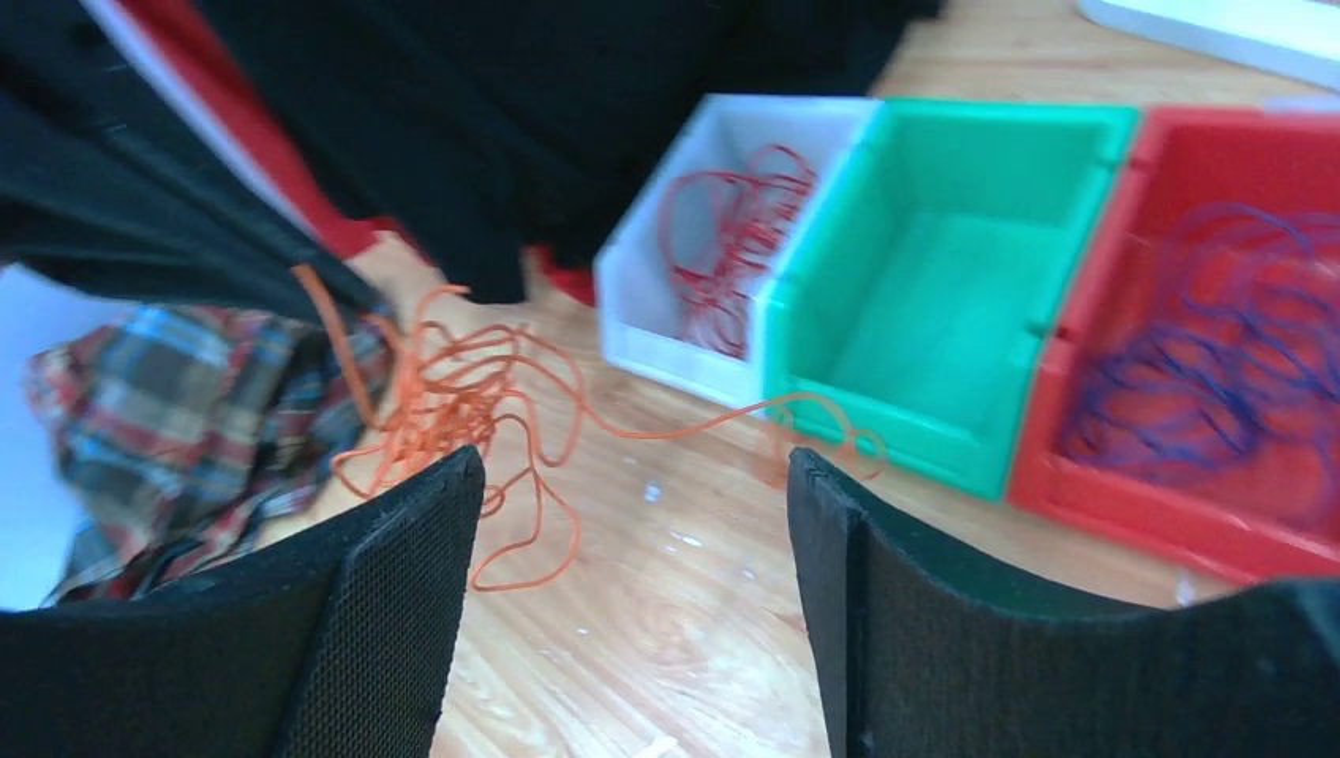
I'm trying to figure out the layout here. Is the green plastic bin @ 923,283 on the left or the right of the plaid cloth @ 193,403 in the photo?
Right
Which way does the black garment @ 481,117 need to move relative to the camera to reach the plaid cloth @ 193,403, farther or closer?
Farther
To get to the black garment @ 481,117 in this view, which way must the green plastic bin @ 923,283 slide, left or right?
Left
